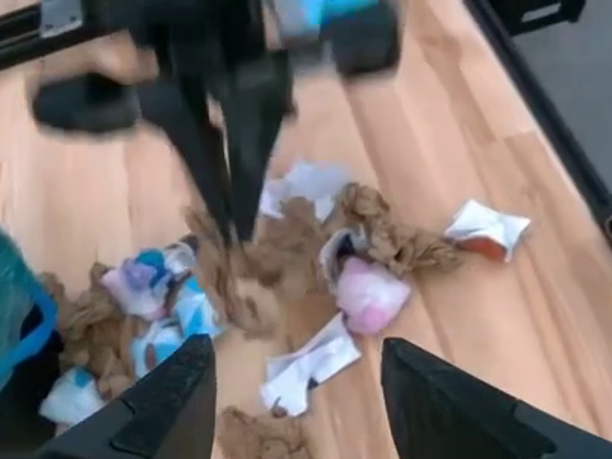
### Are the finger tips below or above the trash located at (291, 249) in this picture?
Below.

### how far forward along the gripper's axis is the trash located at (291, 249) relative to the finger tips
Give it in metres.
Roughly 0.275 m.

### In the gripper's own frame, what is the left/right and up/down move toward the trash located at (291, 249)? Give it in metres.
Right by 0.013 m / down by 0.056 m.

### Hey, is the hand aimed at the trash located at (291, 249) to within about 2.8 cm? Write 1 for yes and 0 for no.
0

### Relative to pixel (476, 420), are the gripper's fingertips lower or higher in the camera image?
Higher.

